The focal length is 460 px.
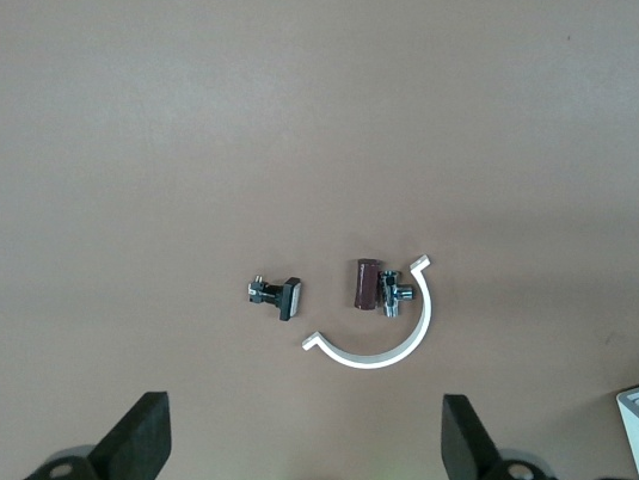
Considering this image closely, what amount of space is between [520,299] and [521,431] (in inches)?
7.64

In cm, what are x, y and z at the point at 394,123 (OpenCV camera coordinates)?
(9.1, -14.1, 56.1)

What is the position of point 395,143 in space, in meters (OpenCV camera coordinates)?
(0.094, -0.118, 0.565)

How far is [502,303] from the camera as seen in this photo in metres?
0.594

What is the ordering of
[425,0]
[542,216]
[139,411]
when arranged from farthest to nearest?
[542,216] > [425,0] > [139,411]

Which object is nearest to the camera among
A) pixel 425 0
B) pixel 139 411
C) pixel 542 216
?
pixel 139 411

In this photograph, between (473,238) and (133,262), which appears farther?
(133,262)

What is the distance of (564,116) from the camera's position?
0.544 m

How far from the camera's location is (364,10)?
538mm

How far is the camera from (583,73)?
0.533 meters

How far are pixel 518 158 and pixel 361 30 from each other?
0.800 ft

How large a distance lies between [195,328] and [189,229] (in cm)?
13.7

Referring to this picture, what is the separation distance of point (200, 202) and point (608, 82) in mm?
517

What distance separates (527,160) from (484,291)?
0.173 metres

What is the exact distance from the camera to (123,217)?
60.9cm

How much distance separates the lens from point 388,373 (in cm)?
62.4

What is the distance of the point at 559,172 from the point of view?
1.827 ft

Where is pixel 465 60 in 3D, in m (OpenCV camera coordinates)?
(0.172, -0.212, 0.541)

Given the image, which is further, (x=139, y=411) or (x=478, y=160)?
(x=478, y=160)

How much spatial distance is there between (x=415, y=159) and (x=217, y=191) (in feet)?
0.822

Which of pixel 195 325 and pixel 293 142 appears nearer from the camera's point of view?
pixel 293 142

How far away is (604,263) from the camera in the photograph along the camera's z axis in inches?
22.64

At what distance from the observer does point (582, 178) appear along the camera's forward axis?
1.825 ft
